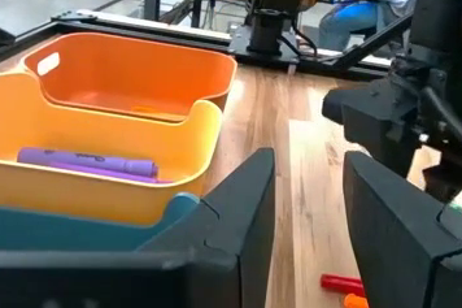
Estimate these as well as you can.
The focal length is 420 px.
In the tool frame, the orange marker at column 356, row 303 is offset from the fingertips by 45mm to the right, 190mm down and 139mm forward.
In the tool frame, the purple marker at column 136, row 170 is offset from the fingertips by 137mm to the left, 132mm down and 229mm forward.
